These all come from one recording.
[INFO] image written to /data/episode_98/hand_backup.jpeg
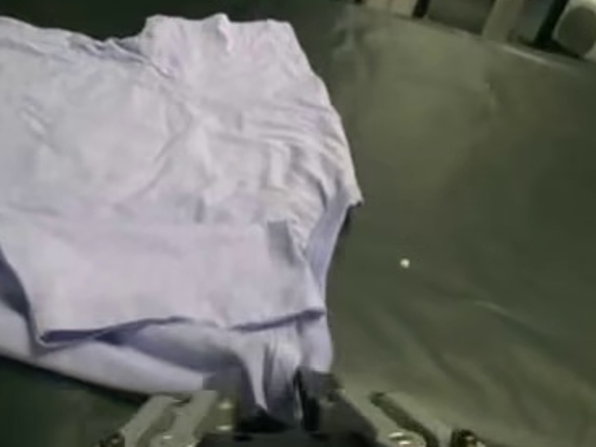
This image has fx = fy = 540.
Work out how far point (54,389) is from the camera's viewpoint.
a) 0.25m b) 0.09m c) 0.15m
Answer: a
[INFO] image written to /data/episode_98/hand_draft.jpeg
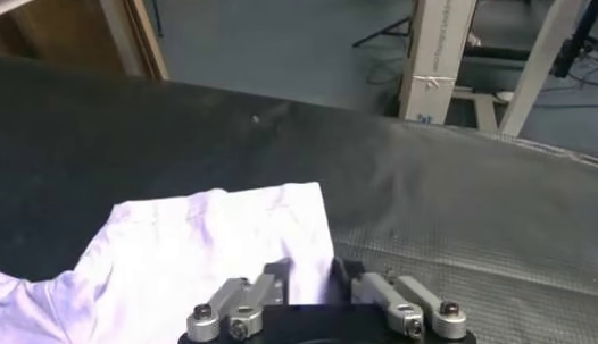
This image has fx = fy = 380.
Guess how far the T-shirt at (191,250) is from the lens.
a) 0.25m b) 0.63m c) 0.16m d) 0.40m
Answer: a
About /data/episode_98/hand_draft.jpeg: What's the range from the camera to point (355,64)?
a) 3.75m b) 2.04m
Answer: b
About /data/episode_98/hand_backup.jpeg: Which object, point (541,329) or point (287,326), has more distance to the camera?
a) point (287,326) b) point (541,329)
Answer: b
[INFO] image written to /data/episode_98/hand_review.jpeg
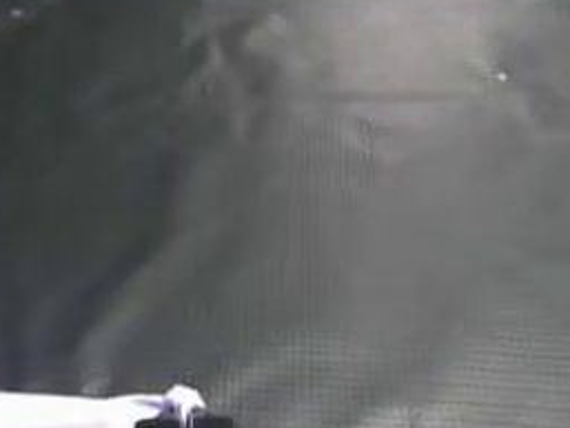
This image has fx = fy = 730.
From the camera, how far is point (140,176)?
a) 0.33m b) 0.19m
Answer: a
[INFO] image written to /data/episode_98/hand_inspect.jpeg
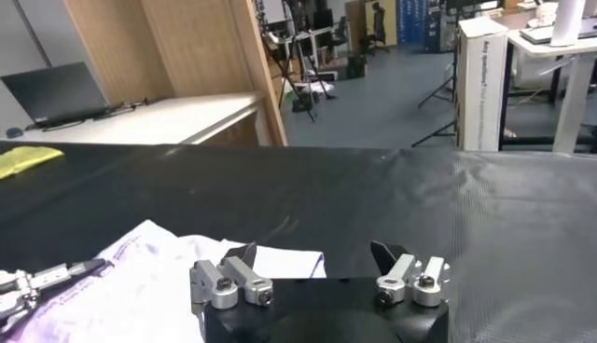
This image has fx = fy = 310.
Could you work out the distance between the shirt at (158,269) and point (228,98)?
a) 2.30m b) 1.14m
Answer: b
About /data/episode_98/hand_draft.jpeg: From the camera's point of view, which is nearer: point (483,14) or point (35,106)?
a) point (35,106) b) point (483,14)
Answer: a
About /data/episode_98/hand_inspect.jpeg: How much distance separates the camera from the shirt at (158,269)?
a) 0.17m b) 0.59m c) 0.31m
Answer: c
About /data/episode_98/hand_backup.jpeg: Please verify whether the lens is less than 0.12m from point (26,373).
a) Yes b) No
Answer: b
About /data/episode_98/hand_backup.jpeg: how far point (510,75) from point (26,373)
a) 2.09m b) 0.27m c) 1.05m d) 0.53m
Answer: d
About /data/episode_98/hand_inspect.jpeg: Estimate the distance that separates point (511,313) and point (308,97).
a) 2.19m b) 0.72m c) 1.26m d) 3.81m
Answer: d
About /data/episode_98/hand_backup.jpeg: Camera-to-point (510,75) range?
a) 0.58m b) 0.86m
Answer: a
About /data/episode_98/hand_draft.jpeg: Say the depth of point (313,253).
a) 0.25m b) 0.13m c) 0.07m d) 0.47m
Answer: a
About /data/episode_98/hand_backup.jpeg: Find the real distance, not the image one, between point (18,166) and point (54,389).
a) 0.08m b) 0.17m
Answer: b
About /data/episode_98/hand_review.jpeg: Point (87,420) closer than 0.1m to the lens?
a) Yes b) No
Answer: b
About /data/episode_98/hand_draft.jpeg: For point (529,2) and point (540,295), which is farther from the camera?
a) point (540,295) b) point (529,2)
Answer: b
